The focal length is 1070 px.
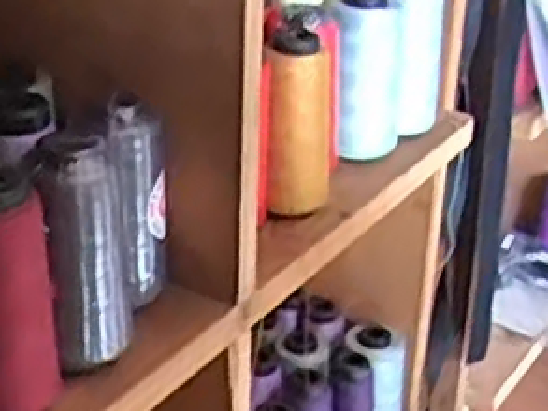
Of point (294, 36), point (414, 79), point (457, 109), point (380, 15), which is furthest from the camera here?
point (457, 109)

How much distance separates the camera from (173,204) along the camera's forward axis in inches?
22.18

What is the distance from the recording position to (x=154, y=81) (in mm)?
541

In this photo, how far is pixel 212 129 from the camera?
1.756 feet

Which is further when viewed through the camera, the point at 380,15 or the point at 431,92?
the point at 431,92

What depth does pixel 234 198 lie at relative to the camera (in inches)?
21.70

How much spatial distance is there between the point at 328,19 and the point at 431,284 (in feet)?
1.119

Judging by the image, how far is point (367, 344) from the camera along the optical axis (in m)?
0.924

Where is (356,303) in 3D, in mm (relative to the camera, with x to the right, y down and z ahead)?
(75, 90, 989)

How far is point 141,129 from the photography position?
1.722 ft

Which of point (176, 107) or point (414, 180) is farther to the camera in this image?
point (414, 180)

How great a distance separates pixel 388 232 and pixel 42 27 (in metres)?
0.460

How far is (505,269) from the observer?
1.226 meters

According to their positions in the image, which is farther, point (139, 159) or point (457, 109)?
point (457, 109)

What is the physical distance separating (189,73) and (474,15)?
37.3 centimetres

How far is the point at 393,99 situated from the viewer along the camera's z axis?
0.749 meters

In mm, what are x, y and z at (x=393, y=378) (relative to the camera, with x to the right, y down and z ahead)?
(104, 150, 940)

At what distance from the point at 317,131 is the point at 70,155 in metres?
0.209

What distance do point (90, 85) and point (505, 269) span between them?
2.508 ft

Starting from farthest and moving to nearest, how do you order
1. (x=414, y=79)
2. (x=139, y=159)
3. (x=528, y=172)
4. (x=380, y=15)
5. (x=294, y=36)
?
(x=528, y=172), (x=414, y=79), (x=380, y=15), (x=294, y=36), (x=139, y=159)

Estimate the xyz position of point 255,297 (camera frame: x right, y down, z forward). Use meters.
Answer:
(-0.010, 0.051, 0.597)

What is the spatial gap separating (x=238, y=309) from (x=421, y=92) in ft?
0.911

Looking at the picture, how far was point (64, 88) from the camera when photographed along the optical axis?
58.2cm
